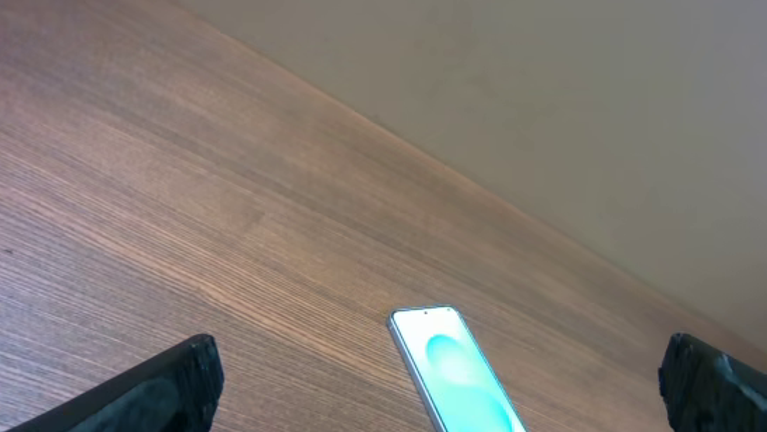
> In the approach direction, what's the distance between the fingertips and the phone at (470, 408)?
about 14.7 centimetres
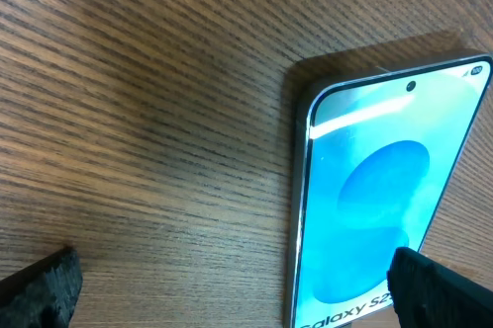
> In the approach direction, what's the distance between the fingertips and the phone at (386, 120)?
about 2.5 centimetres
